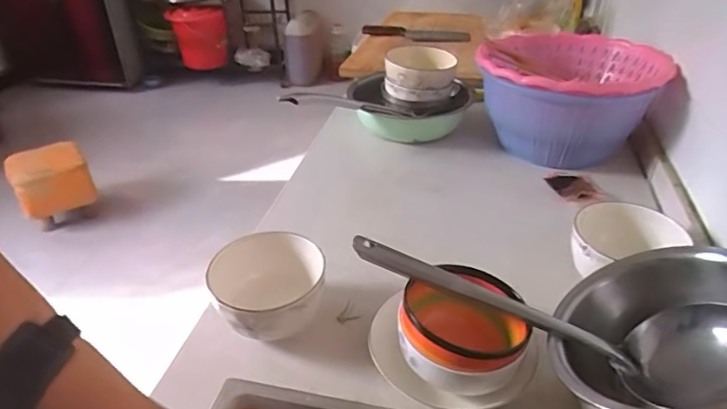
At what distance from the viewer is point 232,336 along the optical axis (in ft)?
1.860

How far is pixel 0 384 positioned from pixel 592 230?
62.8cm

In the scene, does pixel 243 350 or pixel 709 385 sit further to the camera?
pixel 243 350

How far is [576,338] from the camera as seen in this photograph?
47.5 cm

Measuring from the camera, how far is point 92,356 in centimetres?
35.3

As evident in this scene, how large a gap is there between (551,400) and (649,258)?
168mm

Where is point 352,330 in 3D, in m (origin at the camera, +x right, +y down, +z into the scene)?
(-0.012, 0.144, 0.597)

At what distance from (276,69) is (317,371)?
2491 millimetres

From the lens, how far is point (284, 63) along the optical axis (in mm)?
2811

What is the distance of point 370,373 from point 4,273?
1.136ft

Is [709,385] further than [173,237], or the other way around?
[173,237]

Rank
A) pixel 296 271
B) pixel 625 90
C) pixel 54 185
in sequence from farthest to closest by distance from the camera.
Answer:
pixel 54 185 → pixel 625 90 → pixel 296 271

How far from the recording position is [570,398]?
0.489m

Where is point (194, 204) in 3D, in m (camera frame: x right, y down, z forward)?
(-0.763, 0.002, 2.344)

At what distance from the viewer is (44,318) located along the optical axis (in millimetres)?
342

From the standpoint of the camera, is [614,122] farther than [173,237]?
No

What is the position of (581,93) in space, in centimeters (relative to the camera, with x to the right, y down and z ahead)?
(31.7, -16.1, 75.5)

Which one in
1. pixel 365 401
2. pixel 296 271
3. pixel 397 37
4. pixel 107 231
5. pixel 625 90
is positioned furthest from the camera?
pixel 107 231

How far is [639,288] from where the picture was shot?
512mm

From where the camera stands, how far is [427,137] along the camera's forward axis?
937mm

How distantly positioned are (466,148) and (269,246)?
458 millimetres

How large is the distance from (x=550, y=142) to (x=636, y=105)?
5.22 inches

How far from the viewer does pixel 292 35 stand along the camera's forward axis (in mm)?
2817
